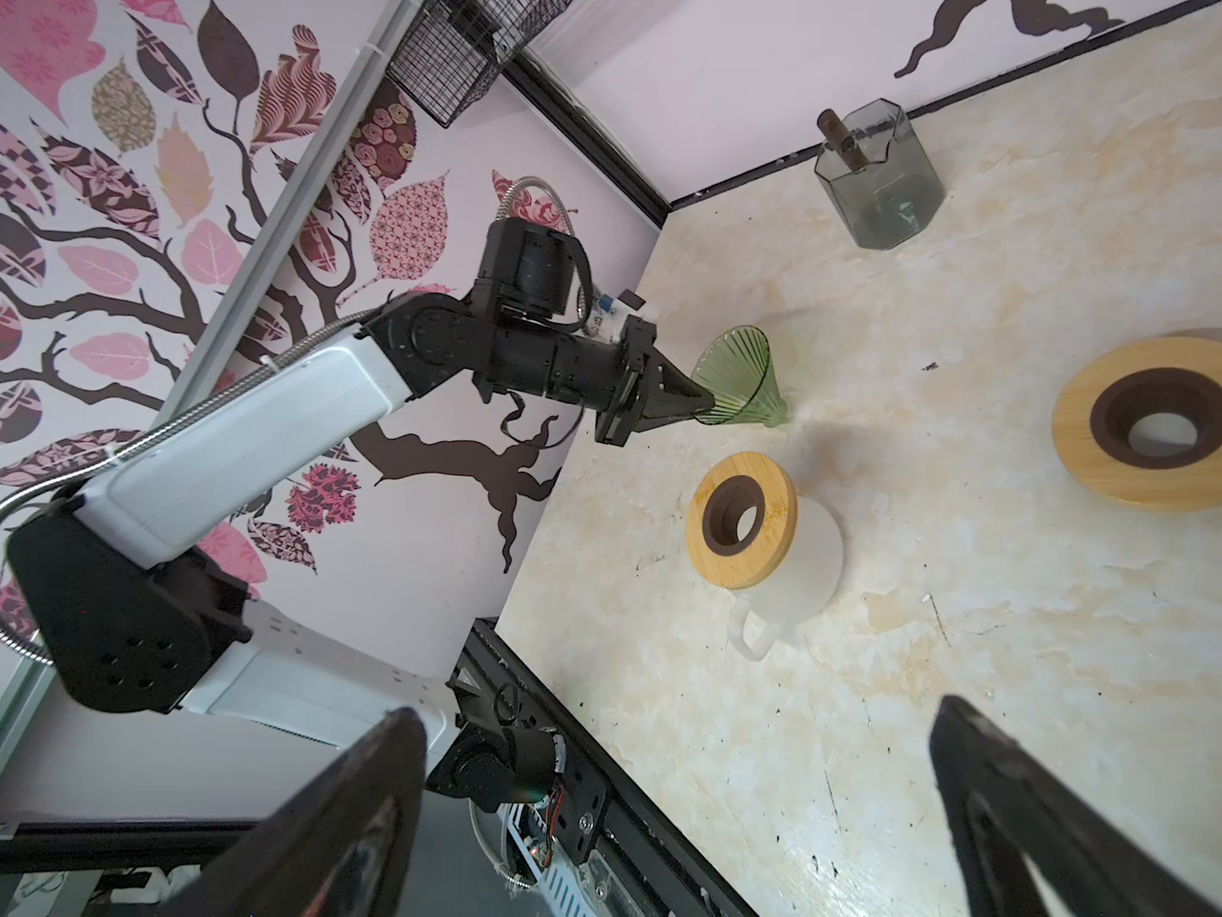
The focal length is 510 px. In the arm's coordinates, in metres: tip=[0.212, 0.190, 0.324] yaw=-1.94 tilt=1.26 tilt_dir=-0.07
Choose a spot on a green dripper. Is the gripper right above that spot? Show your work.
Green dripper: pixel (735, 367)
Where the gripper would land: (1068, 820)
Gap right in the image ≈ -0.124 m
Gap up in the image ≈ 0.349 m
Image right, in the arm's axes = (cos(yaw), sin(yaw)) = (cos(-1.94), sin(-1.94)) = (-0.361, -0.933)
Image up, in the arm's axes = (-sin(yaw), cos(yaw)) = (0.933, -0.361)
Move = gap right · image right + gap up · image up = -0.124 · (-0.361, -0.933) + 0.349 · (0.933, -0.361) = (0.370, -0.010) m
Target = tip + move = (0.212, 0.190) + (0.370, -0.010) = (0.582, 0.180) m
Distance to move = √(0.370² + (-0.010)²) = 0.370 m
Lined up (within 0.02 m)? 0.370 ≥ 0.02, so no
